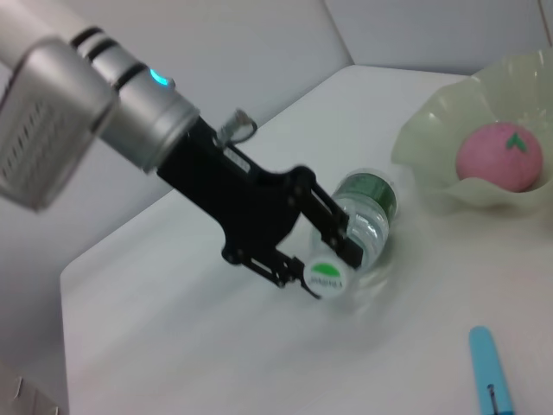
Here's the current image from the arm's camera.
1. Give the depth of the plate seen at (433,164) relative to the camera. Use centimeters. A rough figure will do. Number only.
49
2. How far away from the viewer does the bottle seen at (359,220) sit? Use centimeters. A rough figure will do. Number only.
43
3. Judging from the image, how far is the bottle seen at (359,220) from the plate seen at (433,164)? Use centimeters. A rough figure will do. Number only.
11
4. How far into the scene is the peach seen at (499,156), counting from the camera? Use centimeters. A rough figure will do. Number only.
42
